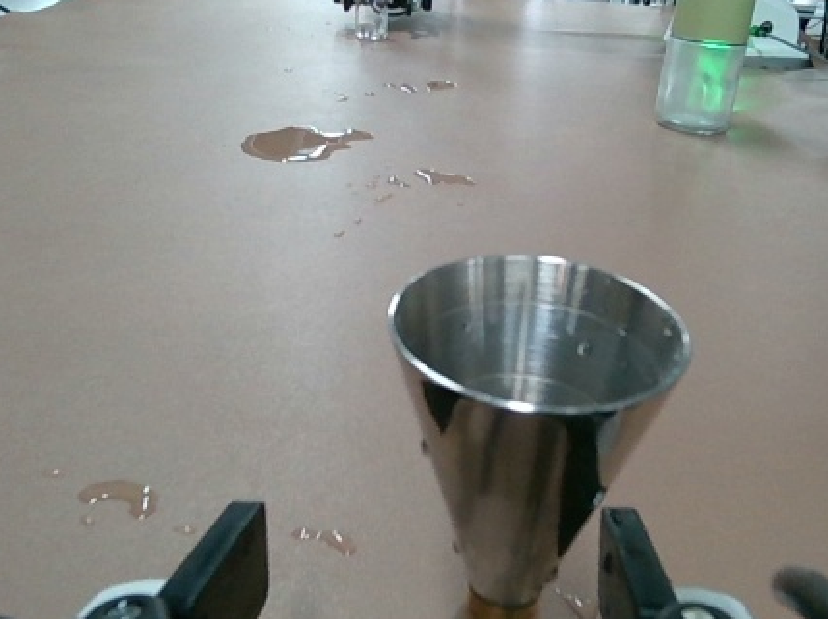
Input: Which side would I find the jigger at [535, 386] on relative to my fingers, left or right?
Output: right
